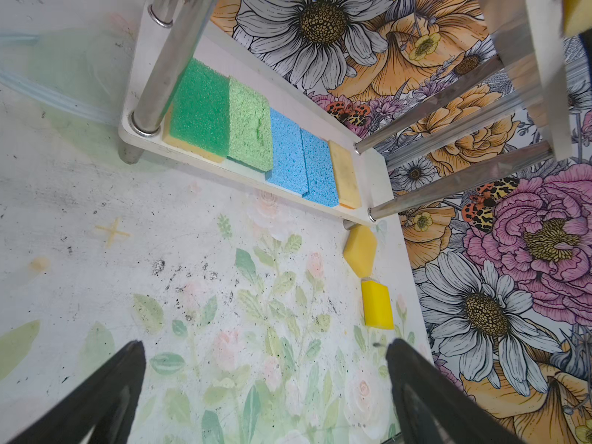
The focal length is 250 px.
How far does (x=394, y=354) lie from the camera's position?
98 mm

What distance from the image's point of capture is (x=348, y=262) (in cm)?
56.0

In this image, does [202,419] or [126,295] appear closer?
[126,295]

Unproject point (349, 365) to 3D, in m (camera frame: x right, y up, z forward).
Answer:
(0.092, -0.238, 0.468)

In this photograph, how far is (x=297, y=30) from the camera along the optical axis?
0.536m

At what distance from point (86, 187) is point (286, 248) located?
290 mm

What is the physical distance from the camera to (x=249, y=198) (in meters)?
0.402

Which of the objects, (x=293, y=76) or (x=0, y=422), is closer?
(x=0, y=422)

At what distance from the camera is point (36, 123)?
21.9cm

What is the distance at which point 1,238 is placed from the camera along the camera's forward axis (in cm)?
18.3

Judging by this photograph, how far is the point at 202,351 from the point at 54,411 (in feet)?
0.813

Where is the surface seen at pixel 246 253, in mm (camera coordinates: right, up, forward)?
(-76, -43, 367)

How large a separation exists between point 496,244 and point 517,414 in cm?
37.9

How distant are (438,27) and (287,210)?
0.512 meters

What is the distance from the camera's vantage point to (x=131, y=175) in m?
0.275

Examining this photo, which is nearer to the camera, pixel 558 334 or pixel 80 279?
pixel 80 279

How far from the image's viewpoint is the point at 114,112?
27.9 cm

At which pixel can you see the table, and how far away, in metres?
(265, 353), 0.345 metres
